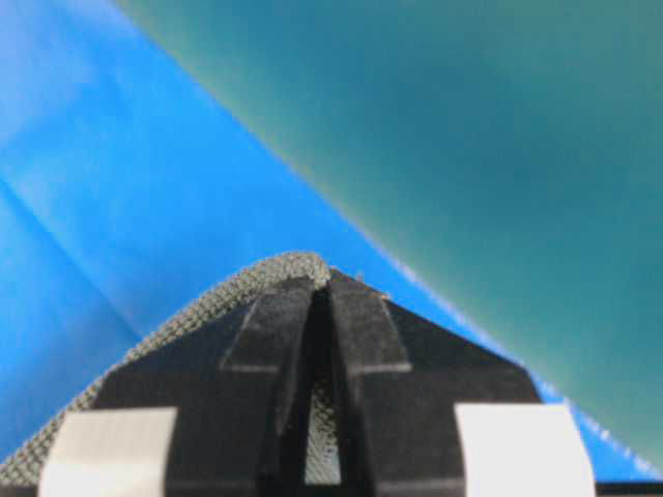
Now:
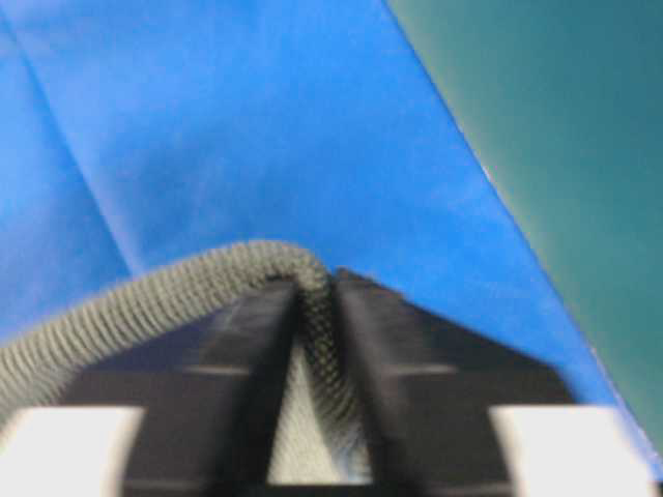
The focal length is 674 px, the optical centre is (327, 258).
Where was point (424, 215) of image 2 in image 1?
[233, 178]
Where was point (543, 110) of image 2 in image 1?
[291, 102]
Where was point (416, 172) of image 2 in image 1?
[223, 157]
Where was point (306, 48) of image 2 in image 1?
[142, 110]
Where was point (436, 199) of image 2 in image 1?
[239, 168]
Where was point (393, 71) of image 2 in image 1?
[198, 108]
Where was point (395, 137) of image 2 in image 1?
[206, 142]
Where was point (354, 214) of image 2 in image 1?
[190, 189]
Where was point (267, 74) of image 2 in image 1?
[122, 130]
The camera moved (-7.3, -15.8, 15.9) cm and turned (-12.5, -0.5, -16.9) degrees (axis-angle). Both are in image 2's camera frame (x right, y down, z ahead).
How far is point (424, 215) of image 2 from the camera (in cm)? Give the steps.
Match in image 1: (233, 178)
Lens distortion: small
Corrected for the turn = (233, 178) rotated by (12.5, 0.5, 16.9) degrees = (285, 0)
Disparity in y = 0 − 215 = -215 px
Pixels from centre = 0 − 258 = -258 px
Depth = (focal length × move down − pixels from centre × move ahead) / disparity = (674 × (-15.8) − (-258) × 15.9) / (-215) = (-10649.2 − (-4102.2)) / (-215) = -6547 / (-215) = 30.5 cm
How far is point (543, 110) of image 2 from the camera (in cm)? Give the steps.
Match in image 1: (291, 102)
Lens distortion: small
Corrected for the turn = (291, 102) rotated by (12.5, 0.5, 16.9) degrees = (368, -65)
Disparity in x = 368 − 543 = -175 px
Pixels from centre = 368 − 327 = 41 px
Depth = (focal length × move right − pixels from centre × move ahead) / disparity = (674 × (-7.3) − 41 × 15.9) / (-175) = (-4920.2 − 651.9) / (-175) = -5572.1 / (-175) = 31.8 cm
